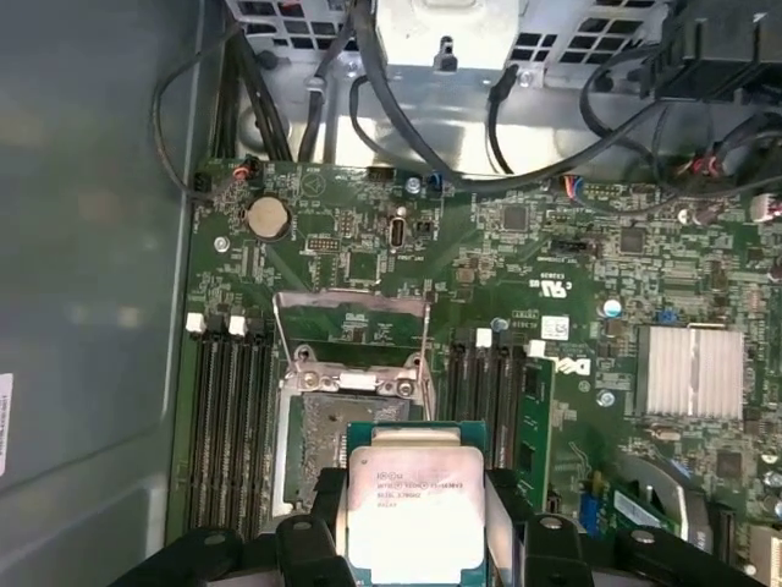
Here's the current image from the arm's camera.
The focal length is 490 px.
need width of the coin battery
About 2 centimeters.
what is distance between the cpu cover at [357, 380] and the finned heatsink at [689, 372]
16 centimeters
